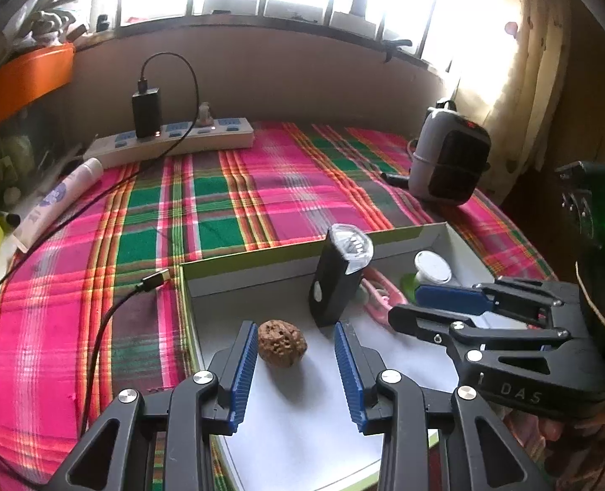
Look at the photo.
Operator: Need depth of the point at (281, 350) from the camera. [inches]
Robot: It's roughly 5.1 in from the lens.
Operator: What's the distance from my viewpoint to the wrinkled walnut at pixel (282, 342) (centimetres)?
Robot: Roughly 13.2 cm.
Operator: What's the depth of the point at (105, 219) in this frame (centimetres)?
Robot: 20.5 cm from the camera.
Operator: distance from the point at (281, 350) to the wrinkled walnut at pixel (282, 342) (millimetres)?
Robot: Roughly 4 mm in a straight line.
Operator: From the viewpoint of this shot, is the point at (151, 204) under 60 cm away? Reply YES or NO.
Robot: YES.
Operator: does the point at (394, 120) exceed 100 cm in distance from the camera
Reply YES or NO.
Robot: NO.
